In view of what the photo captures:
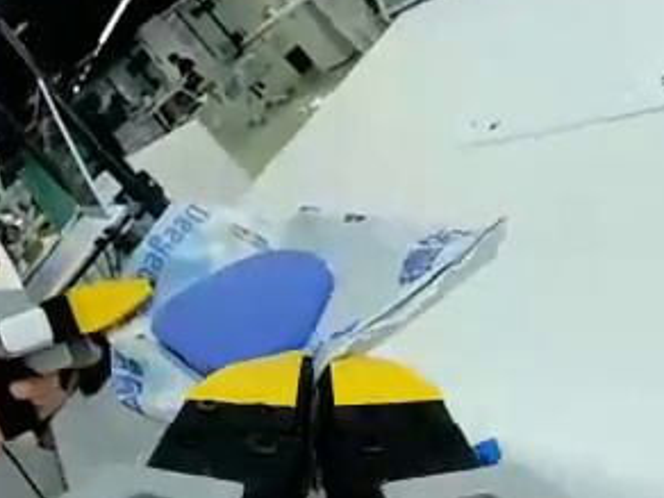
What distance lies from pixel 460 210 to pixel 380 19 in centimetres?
357.1

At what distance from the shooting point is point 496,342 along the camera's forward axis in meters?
0.311

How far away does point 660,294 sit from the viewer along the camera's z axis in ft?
0.790

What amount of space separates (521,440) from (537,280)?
0.120 metres

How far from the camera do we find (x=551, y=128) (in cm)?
41.9

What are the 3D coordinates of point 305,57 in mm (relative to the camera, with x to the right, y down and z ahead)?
(-262, -1961, 4660)

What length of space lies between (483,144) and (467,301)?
204 mm

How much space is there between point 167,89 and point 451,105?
514.8cm

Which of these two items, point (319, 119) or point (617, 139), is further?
point (319, 119)

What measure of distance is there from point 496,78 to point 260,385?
1.872 ft

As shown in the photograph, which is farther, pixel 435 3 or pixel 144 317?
pixel 435 3

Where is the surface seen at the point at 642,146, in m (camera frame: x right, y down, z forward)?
(0.249, -0.066, 0.320)

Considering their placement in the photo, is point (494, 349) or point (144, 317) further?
point (494, 349)

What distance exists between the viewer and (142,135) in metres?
5.152

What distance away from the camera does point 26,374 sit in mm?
261

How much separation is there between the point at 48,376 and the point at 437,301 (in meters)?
0.289

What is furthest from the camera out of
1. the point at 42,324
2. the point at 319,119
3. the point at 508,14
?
the point at 319,119

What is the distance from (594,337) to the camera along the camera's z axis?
0.849ft

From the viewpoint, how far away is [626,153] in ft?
1.082

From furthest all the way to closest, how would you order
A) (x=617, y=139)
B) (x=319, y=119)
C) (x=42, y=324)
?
(x=319, y=119)
(x=617, y=139)
(x=42, y=324)

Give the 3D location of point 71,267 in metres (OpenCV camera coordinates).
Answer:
(-0.419, 0.048, 0.704)

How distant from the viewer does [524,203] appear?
382 mm

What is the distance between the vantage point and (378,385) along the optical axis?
95mm
